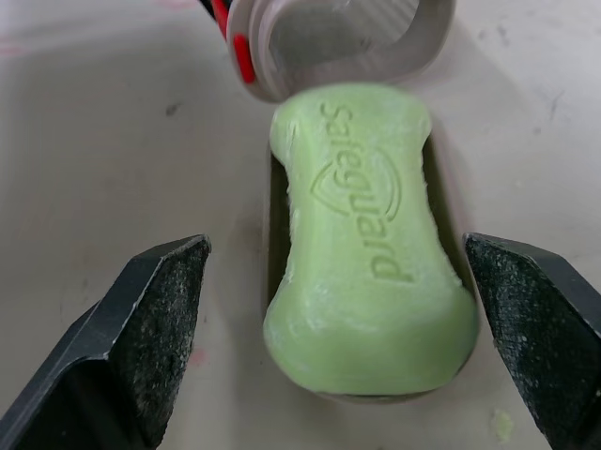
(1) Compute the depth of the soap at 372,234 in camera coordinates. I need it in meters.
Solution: 0.083
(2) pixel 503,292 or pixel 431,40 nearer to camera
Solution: pixel 503,292
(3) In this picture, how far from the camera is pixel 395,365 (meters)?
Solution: 0.071
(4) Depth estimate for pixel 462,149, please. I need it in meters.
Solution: 0.129
